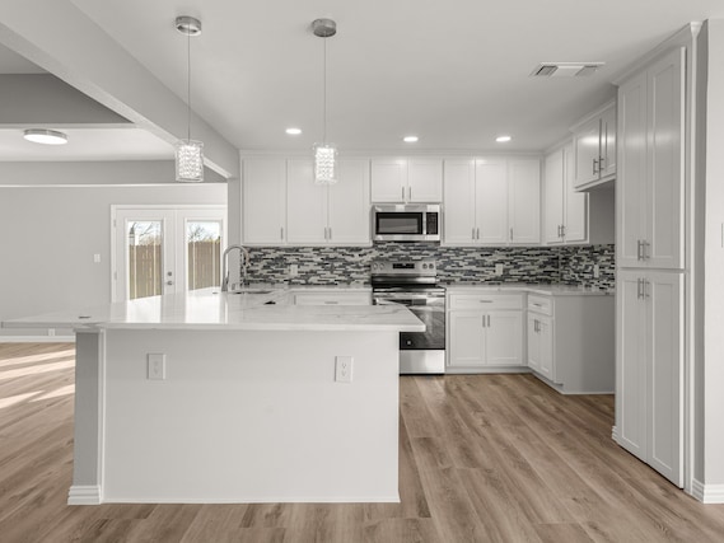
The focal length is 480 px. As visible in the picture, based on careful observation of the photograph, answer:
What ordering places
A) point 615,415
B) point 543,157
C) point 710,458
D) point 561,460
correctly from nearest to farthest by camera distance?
1. point 710,458
2. point 561,460
3. point 615,415
4. point 543,157

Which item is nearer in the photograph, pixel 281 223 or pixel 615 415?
pixel 615 415

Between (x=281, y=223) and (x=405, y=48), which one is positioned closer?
(x=405, y=48)

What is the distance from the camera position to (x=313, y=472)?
227 cm

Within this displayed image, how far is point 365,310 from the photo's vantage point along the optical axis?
241cm

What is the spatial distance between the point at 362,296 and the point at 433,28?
2855 mm

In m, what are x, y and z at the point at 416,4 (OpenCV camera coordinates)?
(0.25, -1.21, 2.15)

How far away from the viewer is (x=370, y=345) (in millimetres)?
2248

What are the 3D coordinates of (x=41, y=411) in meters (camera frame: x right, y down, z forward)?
(-2.43, 1.06, 3.63)

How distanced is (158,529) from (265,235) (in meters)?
3.30

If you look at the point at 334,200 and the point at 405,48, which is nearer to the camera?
the point at 405,48

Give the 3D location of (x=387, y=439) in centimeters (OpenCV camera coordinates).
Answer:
(12, 80, 226)

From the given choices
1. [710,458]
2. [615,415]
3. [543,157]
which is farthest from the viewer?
[543,157]

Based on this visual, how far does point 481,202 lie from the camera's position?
504 centimetres

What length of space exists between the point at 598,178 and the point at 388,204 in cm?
206

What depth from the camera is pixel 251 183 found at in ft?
16.3

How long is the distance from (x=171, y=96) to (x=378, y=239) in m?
2.42

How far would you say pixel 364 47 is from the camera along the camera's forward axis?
2.57 meters

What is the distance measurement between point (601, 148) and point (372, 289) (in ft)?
7.81

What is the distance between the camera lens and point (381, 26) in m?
2.35

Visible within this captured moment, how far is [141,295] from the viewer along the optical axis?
6854 mm

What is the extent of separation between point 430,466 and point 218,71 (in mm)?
2638

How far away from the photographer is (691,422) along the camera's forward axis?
2313 millimetres
